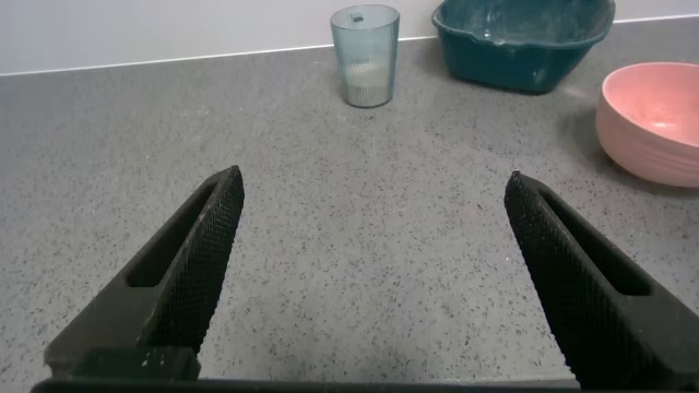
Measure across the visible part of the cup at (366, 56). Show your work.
Actual span ≈ 7.4 cm
Opposite edges: (336, 56), (397, 56)
Span in pixels = 397 − 336 = 61 px
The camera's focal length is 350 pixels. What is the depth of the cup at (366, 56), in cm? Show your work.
Distance = focal length × actual span ÷ span in pixels = 350 × 7.4 ÷ 61 = 42.5 cm
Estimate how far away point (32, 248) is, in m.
0.355
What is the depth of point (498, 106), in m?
0.454
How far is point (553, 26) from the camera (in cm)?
52.8
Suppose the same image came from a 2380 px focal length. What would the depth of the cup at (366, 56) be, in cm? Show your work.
Distance = focal length × actual span ÷ span in pixels = 2380 × 7.4 ÷ 61 = 288.7 cm
